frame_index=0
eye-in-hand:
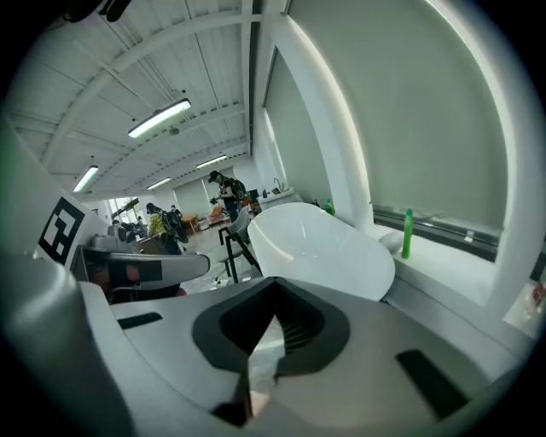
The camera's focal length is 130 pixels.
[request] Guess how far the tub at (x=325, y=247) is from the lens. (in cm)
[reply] 106.3 cm
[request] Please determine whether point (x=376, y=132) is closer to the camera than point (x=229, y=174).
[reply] yes
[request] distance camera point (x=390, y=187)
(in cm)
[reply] 57.4 cm
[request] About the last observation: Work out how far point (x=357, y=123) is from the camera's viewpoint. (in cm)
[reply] 60.6 cm
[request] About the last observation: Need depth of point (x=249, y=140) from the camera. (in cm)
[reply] 381.3 cm
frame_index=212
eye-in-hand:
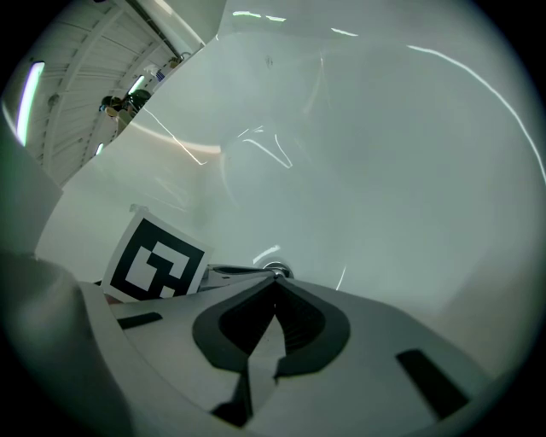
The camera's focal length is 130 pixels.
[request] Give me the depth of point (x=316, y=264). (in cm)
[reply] 18.0 cm
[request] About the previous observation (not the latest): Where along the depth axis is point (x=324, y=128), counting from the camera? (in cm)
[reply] 71.0 cm
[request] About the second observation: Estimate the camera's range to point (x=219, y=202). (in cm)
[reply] 39.0 cm
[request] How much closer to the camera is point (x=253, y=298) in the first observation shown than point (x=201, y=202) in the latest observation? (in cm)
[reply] 36.9 cm
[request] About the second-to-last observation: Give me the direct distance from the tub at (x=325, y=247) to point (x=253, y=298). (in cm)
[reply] 111.2 cm
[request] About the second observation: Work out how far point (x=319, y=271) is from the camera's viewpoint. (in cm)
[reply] 17.3 cm
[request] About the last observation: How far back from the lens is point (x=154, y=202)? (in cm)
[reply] 32.2 cm
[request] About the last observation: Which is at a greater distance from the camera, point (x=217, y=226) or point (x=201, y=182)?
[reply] point (x=201, y=182)
